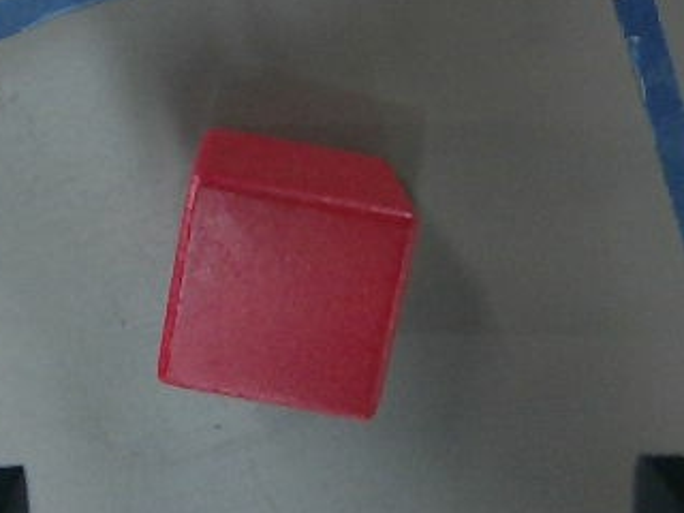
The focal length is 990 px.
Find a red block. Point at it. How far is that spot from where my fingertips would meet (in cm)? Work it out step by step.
Where the fingertips would meet: at (324, 483), depth: about 16.0 cm
Red block: at (296, 231), depth: about 20.7 cm
Ahead = object depth - fingertip depth = 20.7 - 16.0 = 4.7 cm
Right of the fingertips: about -0.2 cm
Down from the fingertips: about -3.6 cm
Straight-line distance = sqrt(ahead^2 + right^2 + down^2) = sqrt(4.7^2 + (-0.2)^2 + (-3.6)^2) = 5.9 cm
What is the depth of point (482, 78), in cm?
25.0
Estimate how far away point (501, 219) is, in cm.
25.7
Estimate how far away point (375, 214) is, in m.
0.206
